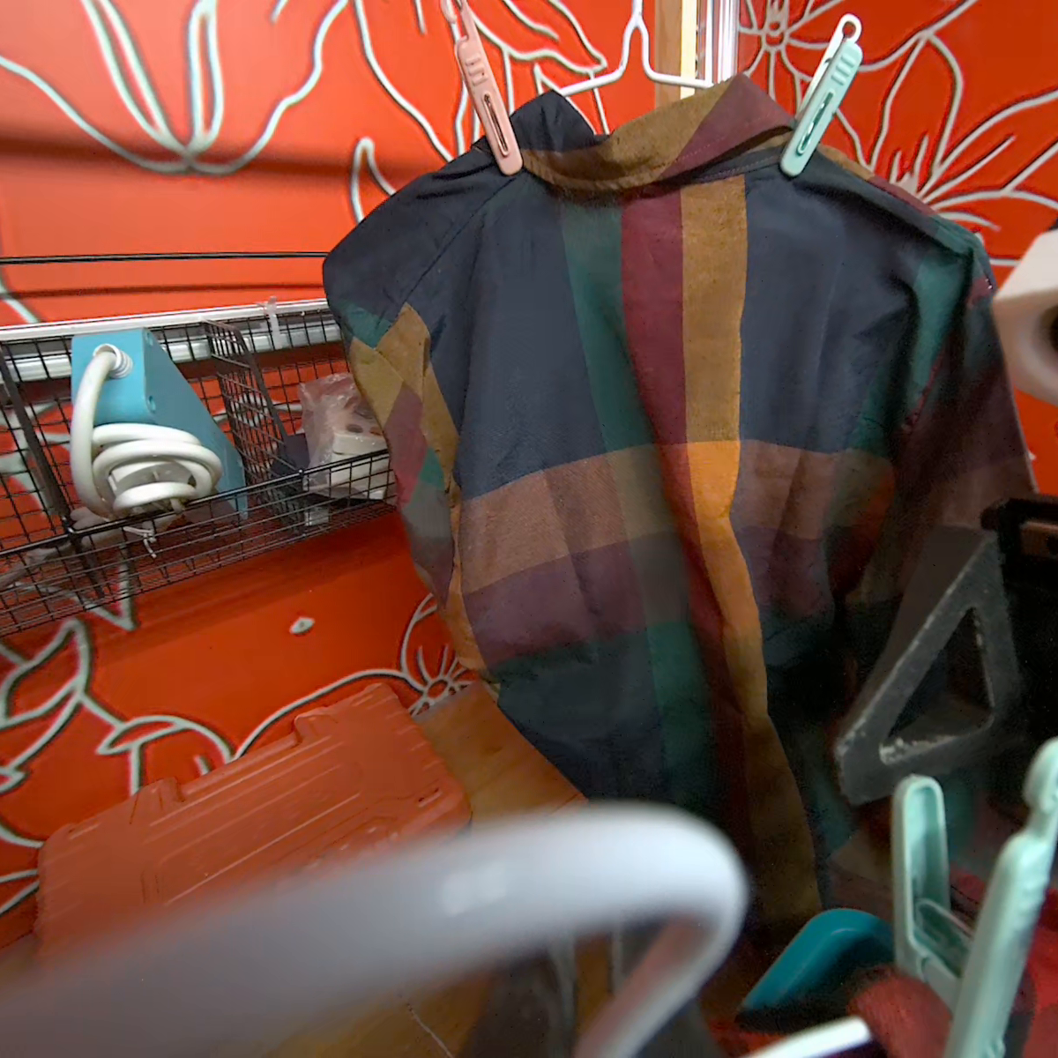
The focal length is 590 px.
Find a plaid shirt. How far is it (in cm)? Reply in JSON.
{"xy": [675, 361], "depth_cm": 32.4}
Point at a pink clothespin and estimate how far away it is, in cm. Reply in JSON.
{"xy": [470, 53], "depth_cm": 28.7}
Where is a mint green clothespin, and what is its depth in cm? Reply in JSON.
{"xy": [840, 63], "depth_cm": 30.0}
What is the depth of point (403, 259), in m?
0.33
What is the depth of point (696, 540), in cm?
33.3
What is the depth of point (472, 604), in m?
0.36
